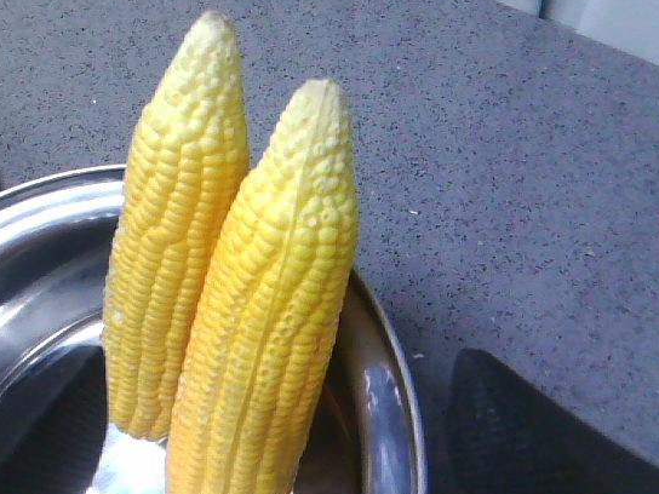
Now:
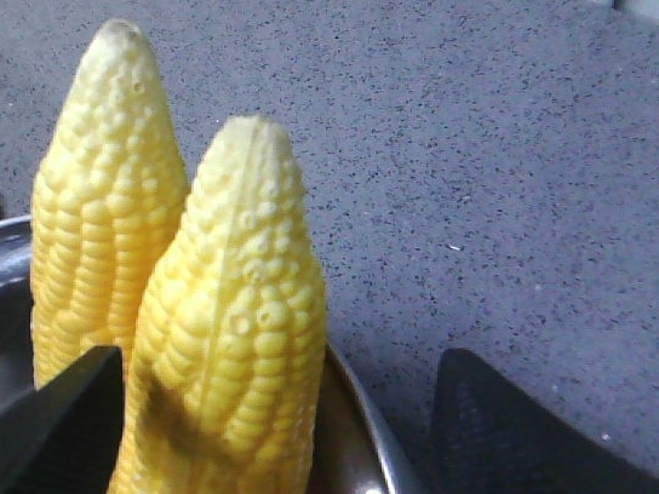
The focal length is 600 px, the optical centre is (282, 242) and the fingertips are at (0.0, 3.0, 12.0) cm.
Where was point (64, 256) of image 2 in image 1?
[163, 183]
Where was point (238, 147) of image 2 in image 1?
[314, 99]
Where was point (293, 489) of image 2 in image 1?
[329, 349]
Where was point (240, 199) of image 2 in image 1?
[315, 134]
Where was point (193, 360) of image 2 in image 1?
[276, 246]
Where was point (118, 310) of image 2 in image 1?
[196, 226]
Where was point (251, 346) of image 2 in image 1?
[316, 236]
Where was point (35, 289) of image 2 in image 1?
[128, 213]
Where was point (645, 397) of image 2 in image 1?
[561, 324]
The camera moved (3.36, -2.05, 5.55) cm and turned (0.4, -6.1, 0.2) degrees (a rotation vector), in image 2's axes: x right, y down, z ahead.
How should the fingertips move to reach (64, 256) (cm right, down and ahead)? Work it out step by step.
Match in image 1: (163, 183)
Lens distortion: small
Corrected for the turn = (163, 183) rotated by (-0.4, 6.1, -0.2) degrees = (228, 188)
Shift in x = 228 - 64 = 164 px
Pixels from centre = 228 - 282 = -54 px
Depth = (focal length * move right - pixels from centre * move ahead) / shift = (600 * 3.36 - (-54) * 5.55) / 164 = (2016 - (-299.7)) / 164 = 2315.7 / 164 = 14.1 cm
Right of the camera = (x - centre x) * depth / focal length = (64 - 282) * 14.1 / 600 = -5.1 cm
Down from the camera = (y - centre y) * depth / focal length = (256 - 242) * 14.1 / 600 = 0.3 cm
From the fingertips = (right, down, depth) - fingertips = (-5.1, 0.3, 14.1) - (0.0, 3.0, 12.0) = (-5.1, -2.7, 2.1) cm
Between the fingers? no
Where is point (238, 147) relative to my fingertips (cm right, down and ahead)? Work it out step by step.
Match in image 1: (314, 99)
Lens distortion: small
Corrected for the turn = (314, 99) rotated by (-0.4, 6.1, -0.2) degrees = (378, 102)
Shift in x = 378 - 238 = 140 px
Pixels from centre = 378 - 282 = 96 px
Depth = (focal length * move right - pixels from centre * move ahead) / shift = (600 * 3.36 - 96 * 5.55) / 140 = (2016 - 532.8) / 140 = 1483.2 / 140 = 10.6 cm
Right of the camera = (x - centre x) * depth / focal length = (238 - 282) * 10.6 / 600 = -0.8 cm
Down from the camera = (y - centre y) * depth / focal length = (147 - 242) * 10.6 / 600 = -1.7 cm
From the fingertips = (right, down, depth) - fingertips = (-0.8, -1.7, 10.6) - (0.0, 3.0, 12.0) = (-0.8, -4.7, -1.4) cm
Between the fingers? no
